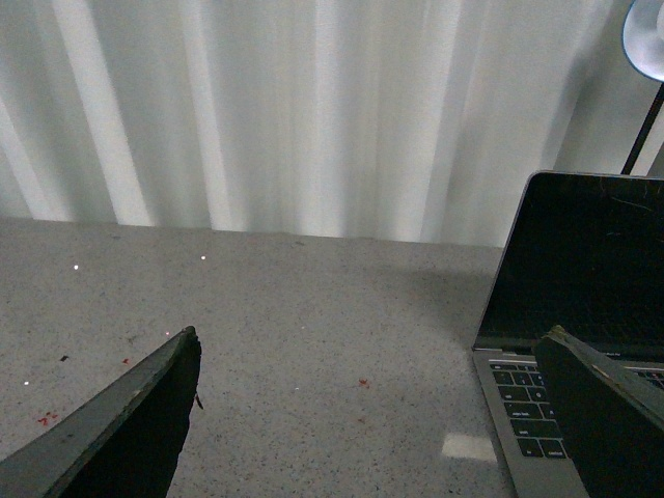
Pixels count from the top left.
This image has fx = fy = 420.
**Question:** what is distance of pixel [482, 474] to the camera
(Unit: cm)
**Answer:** 32.8 centimeters.

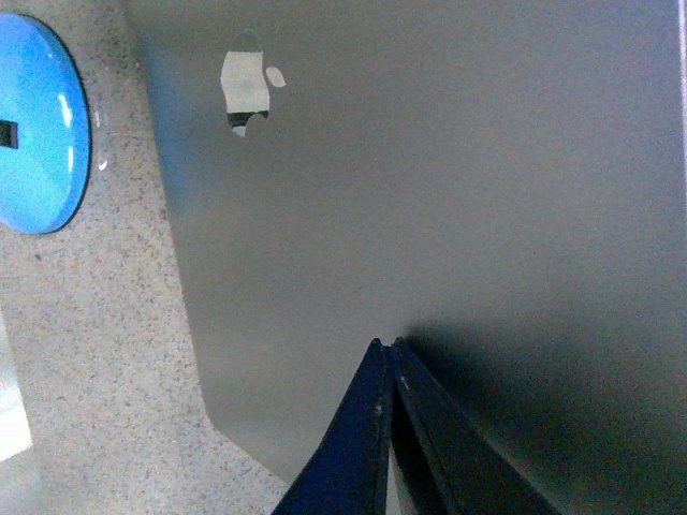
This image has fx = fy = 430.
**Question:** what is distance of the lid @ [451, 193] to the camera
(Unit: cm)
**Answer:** 8.1 centimeters.

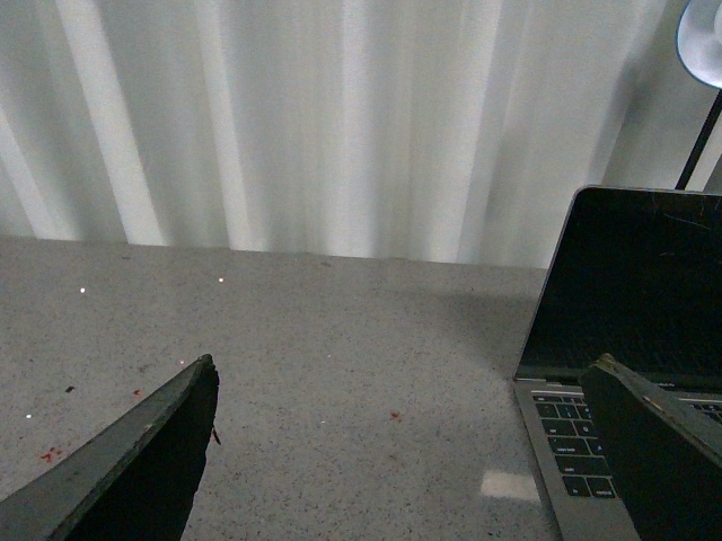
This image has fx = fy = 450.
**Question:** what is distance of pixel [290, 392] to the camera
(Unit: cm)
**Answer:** 41.9 centimeters.

